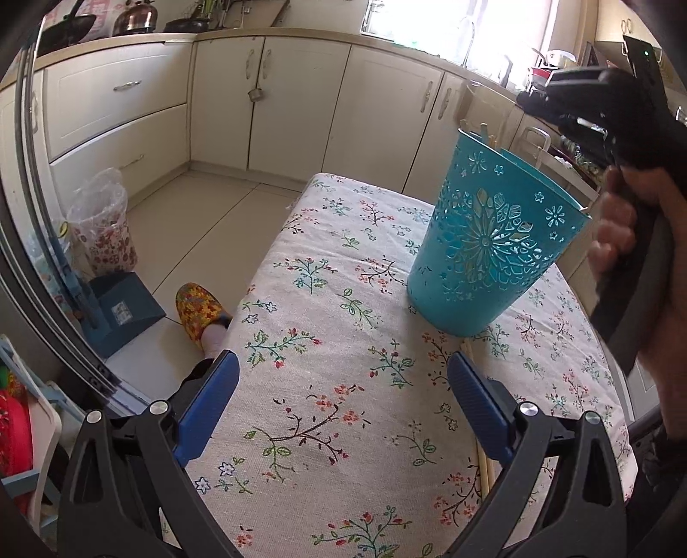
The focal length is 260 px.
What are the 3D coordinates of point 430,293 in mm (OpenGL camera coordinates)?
(79, -13, -228)

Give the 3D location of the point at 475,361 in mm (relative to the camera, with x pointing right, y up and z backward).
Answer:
(125, -77, -215)

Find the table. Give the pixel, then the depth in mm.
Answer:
[326,274], 249 mm

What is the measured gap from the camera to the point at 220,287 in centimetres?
75.9

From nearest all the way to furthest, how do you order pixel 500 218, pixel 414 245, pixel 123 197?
pixel 500 218 < pixel 414 245 < pixel 123 197

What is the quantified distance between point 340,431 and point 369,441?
0.02 meters

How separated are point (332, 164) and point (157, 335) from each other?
96.1 centimetres

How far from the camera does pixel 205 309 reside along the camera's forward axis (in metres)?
0.52

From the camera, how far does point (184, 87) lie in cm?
84.8

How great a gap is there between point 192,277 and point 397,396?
2.559 ft

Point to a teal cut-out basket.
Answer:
(490, 249)

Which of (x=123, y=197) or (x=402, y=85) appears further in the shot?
(x=402, y=85)

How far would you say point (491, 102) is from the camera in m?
0.67

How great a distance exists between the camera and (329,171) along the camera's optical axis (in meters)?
1.12

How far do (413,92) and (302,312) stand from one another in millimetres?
1021

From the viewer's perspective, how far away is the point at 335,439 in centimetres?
14.4

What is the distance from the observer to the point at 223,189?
1144 mm

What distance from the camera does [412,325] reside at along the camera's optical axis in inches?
9.11

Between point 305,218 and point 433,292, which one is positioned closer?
point 433,292
